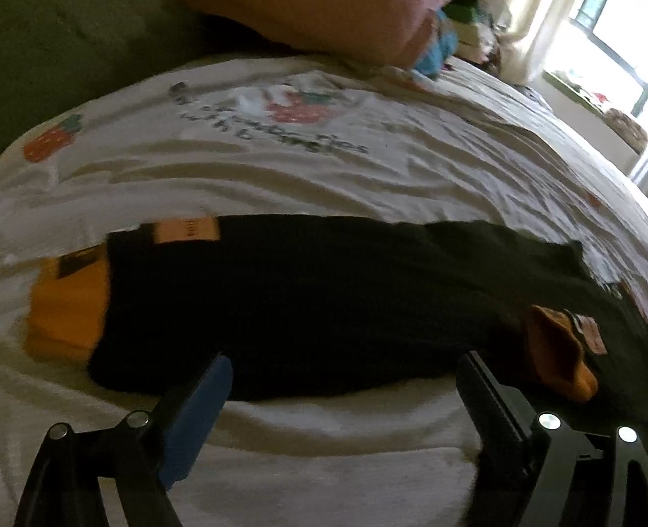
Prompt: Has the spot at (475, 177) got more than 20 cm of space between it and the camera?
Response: Yep.

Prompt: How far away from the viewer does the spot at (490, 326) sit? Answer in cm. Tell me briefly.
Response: Somewhere near 18.9 cm.

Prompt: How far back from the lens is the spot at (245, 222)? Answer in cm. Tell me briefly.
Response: It's about 21.1 cm away.

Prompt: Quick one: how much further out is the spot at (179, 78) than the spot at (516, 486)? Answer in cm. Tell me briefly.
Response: The spot at (179, 78) is 25.0 cm farther back.

